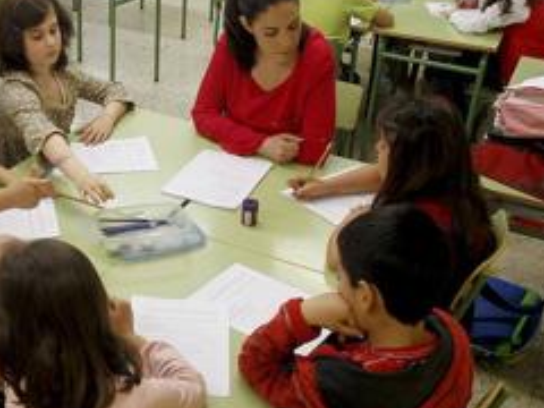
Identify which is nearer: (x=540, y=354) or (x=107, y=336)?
(x=107, y=336)

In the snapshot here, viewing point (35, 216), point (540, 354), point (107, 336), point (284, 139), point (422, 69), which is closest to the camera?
point (107, 336)

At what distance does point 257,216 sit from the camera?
7.50ft

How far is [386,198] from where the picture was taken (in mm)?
2128

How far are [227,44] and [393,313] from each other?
1.45 metres

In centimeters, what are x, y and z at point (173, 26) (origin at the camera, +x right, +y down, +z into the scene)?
(-76, -137, 611)

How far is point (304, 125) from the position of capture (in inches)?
106

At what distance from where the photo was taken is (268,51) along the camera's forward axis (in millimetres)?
2693

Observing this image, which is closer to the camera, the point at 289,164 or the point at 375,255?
the point at 375,255

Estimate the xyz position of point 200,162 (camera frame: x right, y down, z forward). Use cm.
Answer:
(-23, -13, 254)

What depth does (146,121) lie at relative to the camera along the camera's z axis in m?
2.77

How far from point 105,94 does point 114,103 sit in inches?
3.1

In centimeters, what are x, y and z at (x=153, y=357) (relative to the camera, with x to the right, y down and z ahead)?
(-24, 31, 160)

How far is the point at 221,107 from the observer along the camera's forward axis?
2.78m

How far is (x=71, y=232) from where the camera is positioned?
2.11 m

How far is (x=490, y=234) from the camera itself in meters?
2.25

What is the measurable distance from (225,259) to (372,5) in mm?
2238

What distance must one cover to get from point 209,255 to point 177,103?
2.87 metres

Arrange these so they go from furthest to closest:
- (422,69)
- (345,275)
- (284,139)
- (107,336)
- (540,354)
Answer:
(422,69), (540,354), (284,139), (345,275), (107,336)

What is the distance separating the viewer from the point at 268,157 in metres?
2.61

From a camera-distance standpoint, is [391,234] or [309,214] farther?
[309,214]

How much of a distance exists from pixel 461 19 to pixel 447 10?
0.26m

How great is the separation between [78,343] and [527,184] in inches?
72.5
